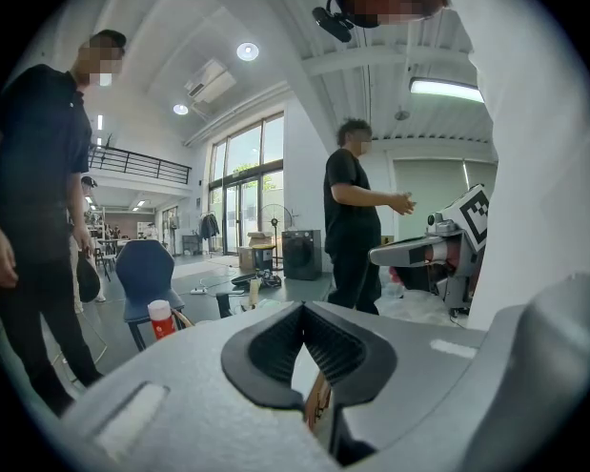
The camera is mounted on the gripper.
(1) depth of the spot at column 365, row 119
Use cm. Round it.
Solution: 180 cm
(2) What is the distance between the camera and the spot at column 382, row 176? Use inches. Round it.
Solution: 96 in
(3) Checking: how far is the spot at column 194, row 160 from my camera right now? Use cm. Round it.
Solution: 516 cm
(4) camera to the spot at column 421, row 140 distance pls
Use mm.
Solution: 1918 mm
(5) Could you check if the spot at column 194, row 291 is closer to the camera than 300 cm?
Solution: yep
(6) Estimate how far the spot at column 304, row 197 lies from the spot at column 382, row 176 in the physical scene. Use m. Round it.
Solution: 1.70 m
